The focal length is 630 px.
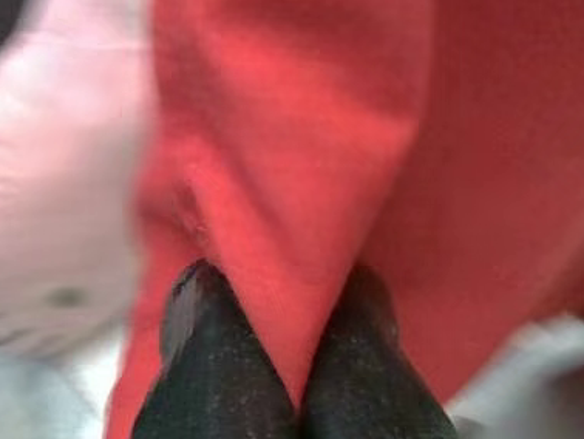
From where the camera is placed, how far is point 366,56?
0.219 feet

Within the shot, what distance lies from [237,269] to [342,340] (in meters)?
0.013

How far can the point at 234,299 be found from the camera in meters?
0.068

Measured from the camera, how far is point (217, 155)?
0.072 meters

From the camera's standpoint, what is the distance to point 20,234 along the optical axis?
580 mm

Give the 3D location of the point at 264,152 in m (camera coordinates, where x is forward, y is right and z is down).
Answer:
(0.065, -0.003, -0.007)

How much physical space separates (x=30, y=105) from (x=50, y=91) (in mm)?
22

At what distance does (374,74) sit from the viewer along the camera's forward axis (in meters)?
0.067

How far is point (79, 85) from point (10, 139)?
0.078m

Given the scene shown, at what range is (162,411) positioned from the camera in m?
0.059

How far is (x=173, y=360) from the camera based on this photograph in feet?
0.210

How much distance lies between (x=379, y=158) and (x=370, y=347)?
0.019 metres

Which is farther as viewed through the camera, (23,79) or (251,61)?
(23,79)

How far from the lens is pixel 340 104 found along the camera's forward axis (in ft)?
0.215

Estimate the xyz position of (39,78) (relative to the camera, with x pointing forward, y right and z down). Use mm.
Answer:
(539, -222, -125)

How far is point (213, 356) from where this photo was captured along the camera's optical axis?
0.203 feet

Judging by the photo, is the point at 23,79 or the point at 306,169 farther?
the point at 23,79

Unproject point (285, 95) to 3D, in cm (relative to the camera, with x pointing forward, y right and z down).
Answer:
(6.6, -0.1, -1.3)

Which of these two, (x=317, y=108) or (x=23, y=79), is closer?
(x=317, y=108)

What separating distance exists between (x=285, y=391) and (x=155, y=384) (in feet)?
0.044

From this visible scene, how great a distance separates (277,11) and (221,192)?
20mm
